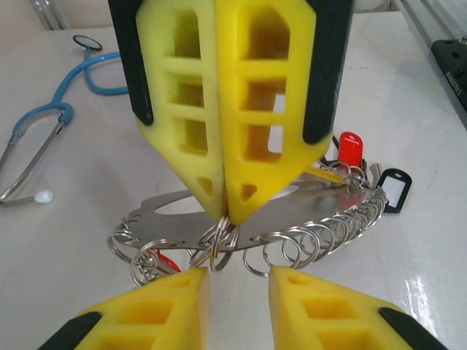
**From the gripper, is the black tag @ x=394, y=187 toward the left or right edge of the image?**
Right

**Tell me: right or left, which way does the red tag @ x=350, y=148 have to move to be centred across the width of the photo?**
Left

